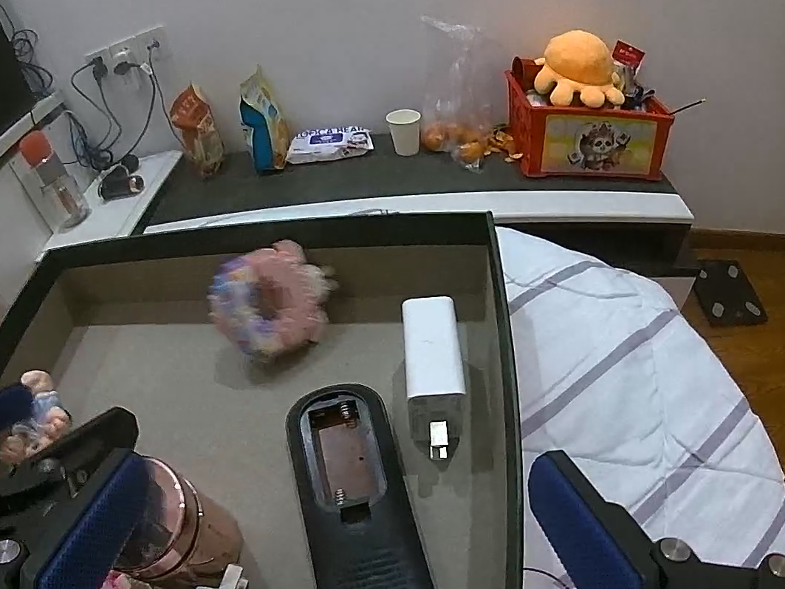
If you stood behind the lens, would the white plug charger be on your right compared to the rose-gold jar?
yes

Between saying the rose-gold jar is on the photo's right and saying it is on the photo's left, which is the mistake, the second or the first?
the first

